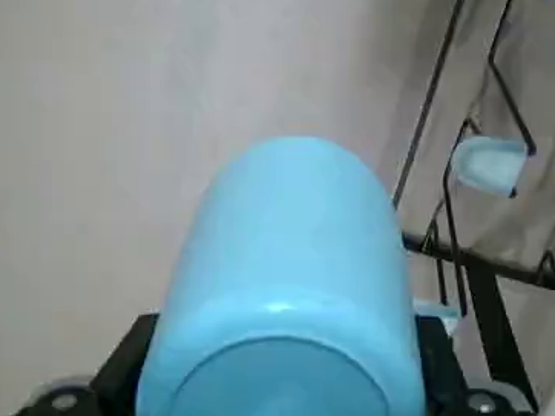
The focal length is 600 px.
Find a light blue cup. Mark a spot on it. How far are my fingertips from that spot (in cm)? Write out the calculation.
Where the fingertips would meet: at (293, 338), depth ≈ 15.6 cm
Light blue cup: at (282, 390), depth ≈ 11.0 cm
Ahead = object depth − fingertip depth = 11.0 − 15.6 = -4.6 cm
Right of the fingertips ≈ 0.0 cm
Down from the fingertips ≈ -0.5 cm
Total distance = √(ahead² + right² + down²) = √((-4.6)² + 0.0² + (-0.5)²) = 4.6 cm
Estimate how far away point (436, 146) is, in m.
0.377
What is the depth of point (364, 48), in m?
0.362
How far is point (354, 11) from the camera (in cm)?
35.5
